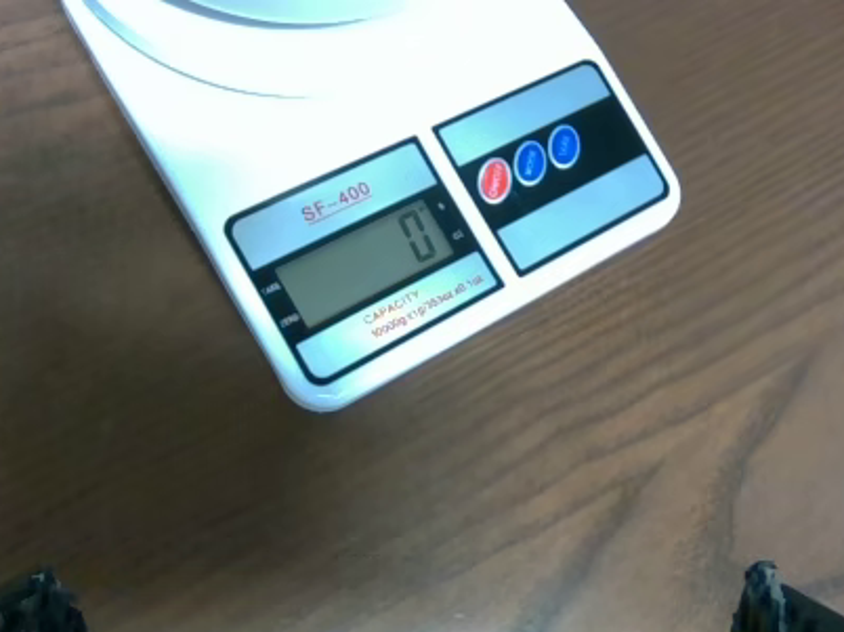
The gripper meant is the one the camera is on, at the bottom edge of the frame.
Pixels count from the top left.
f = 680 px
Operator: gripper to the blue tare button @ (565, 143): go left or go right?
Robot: Right, that's it.
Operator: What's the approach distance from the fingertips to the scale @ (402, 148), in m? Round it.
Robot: 0.15 m along the approach axis.
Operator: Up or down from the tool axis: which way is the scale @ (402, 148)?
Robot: To aim directly at the scale @ (402, 148), the end effector must shift, in its own frame, up.
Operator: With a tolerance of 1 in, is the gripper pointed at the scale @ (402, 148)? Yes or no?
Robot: no
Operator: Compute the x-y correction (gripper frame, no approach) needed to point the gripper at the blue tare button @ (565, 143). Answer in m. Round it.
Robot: Move 0.05 m to the right and 0.04 m up.
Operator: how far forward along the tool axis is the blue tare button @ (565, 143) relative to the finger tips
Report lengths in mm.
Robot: 166 mm in the pointing direction.
